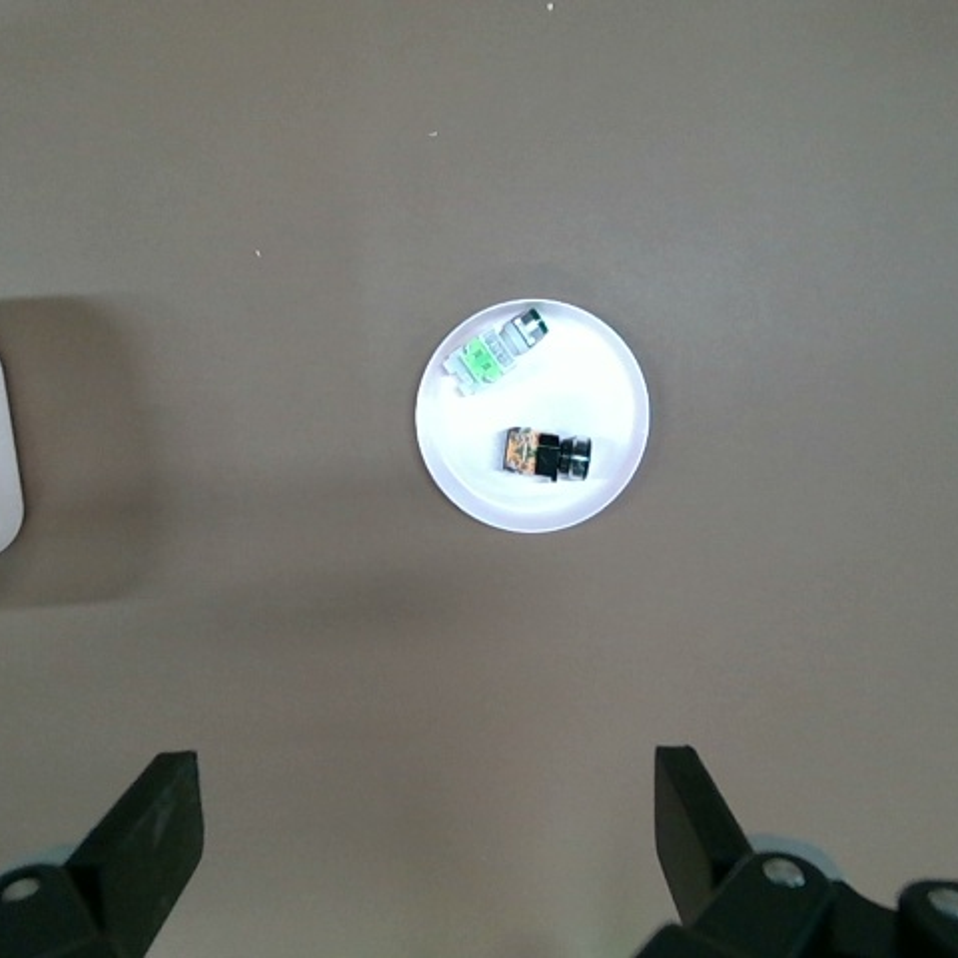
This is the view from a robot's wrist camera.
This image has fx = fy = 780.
Check whether the width of the plate is under 300 millimetres.
Answer: yes
In three-dimensional space, how far apart are the plate at (591, 378) and the switch at (543, 456)?
Answer: around 74 millimetres
i need the depth for the switch
Answer: around 610 millimetres
Where along the depth axis is the plate, counting from the camera?
Answer: around 619 millimetres
